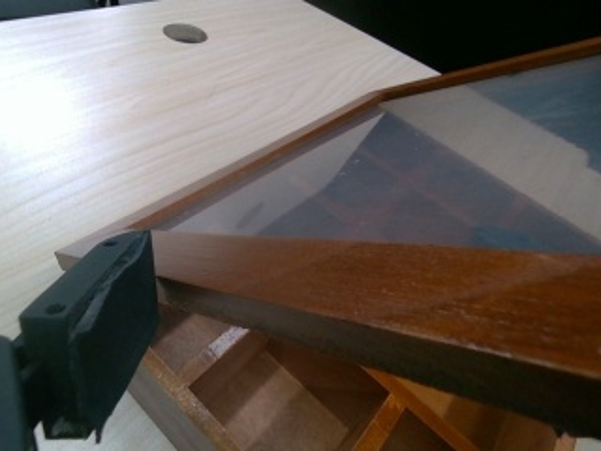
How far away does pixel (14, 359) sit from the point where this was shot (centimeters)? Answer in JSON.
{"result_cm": 5.8}
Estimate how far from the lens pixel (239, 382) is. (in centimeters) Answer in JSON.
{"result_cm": 20.1}
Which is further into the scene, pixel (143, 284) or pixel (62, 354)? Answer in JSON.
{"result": "pixel (143, 284)"}
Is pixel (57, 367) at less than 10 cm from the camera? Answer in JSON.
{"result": true}
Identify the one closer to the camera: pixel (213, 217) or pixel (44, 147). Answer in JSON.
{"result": "pixel (213, 217)"}
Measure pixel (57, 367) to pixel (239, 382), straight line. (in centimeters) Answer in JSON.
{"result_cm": 14.9}
